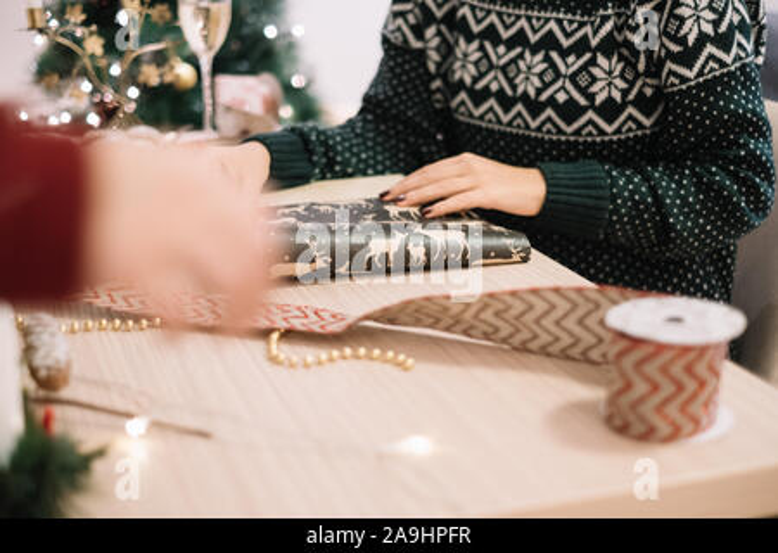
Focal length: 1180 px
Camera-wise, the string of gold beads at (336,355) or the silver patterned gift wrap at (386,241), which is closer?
string of gold beads
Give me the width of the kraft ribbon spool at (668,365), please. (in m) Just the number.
0.092
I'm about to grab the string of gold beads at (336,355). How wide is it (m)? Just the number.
0.009
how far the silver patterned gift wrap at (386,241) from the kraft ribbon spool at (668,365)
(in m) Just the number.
0.342
